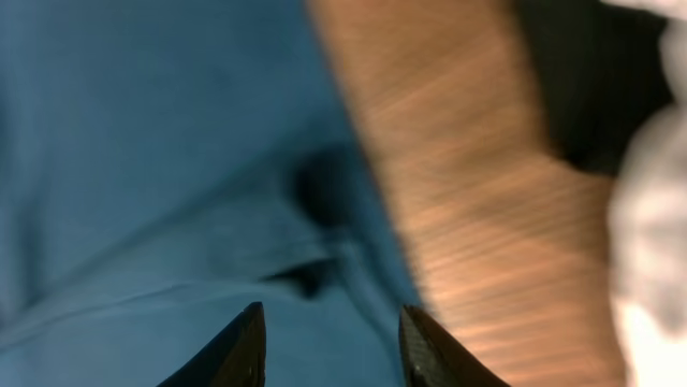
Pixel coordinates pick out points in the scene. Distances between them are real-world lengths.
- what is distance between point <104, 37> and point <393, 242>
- 17.2 centimetres
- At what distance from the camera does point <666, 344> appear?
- 10.8 centimetres
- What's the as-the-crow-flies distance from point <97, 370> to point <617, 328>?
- 37.0 centimetres
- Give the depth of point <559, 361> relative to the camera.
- 13.0 centimetres
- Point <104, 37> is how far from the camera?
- 17.1 centimetres
